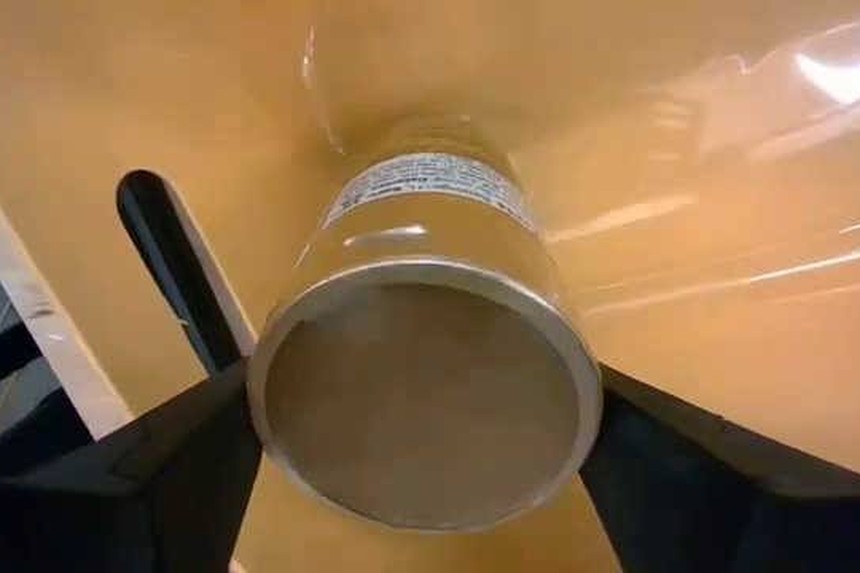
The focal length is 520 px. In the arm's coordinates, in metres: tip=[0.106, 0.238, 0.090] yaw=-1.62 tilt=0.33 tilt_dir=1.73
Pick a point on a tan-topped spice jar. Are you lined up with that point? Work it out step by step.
Tan-topped spice jar: at (426, 397)
Where the gripper would land: (419, 380)
Gap right in the image ≈ 0.006 m
Gap up in the image ≈ 0.009 m (as if seen from straight overhead; perspective puts the point's pixel below the landing spot)
Image right, in the arm's axes = (cos(yaw), sin(yaw)) = (cos(-1.62), sin(-1.62)) = (-0.049, -0.999)
Image up, in the arm's axes = (-sin(yaw), cos(yaw)) = (0.999, -0.049)
Move = gap right · image right + gap up · image up = 0.006 · (-0.049, -0.999) + 0.009 · (0.999, -0.049) = (0.009, -0.006) m
New position = tip + move = (0.106, 0.238) + (0.009, -0.006) = (0.115, 0.232) m
Distance to move = √(0.009² + (-0.006)²) = 0.011 m
Lined up (within 0.02 m)? 0.011 < 0.02, so yes
